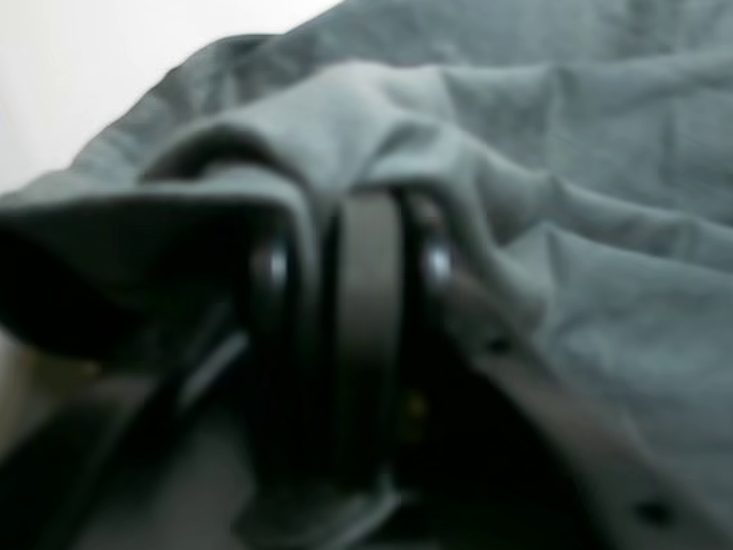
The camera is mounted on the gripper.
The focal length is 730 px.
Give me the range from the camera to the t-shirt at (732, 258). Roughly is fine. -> ~23 cm
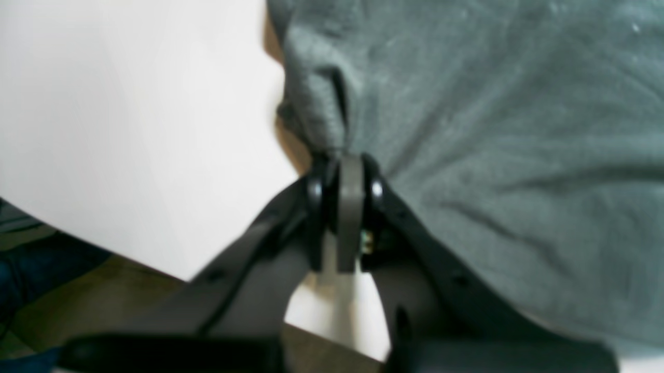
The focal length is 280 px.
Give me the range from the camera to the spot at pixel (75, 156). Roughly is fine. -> ~12 cm
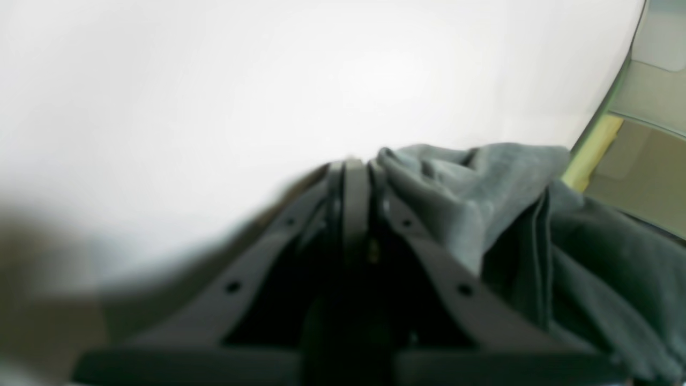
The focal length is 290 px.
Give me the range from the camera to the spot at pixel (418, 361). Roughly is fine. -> ~4 cm
